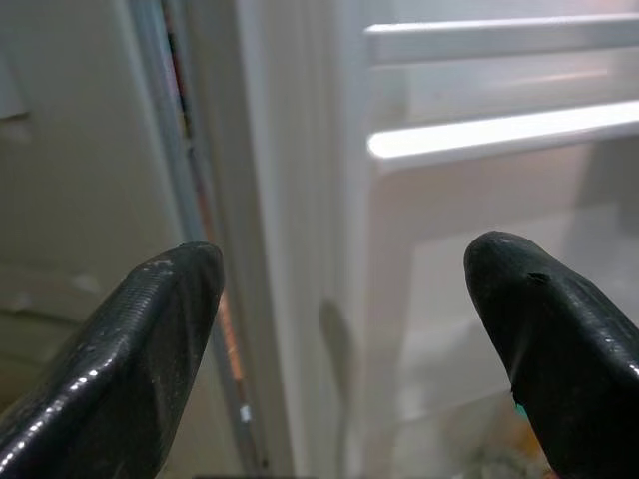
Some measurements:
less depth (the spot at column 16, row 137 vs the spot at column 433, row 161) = spot at column 433, row 161
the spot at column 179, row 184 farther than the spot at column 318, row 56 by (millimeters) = 87
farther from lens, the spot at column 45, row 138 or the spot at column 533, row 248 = spot at column 45, row 138
